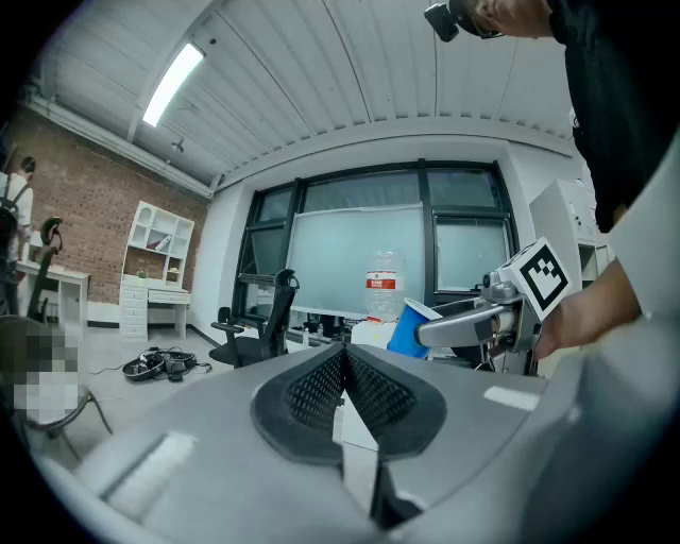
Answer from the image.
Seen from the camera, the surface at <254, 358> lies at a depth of 93.3 centimetres.
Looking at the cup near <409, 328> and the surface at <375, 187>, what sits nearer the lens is the cup near <409, 328>.
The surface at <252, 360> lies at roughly 92.5 centimetres from the camera.
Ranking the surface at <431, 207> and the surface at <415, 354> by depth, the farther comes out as the surface at <431, 207>.
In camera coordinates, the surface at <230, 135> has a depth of 142.1 centimetres.
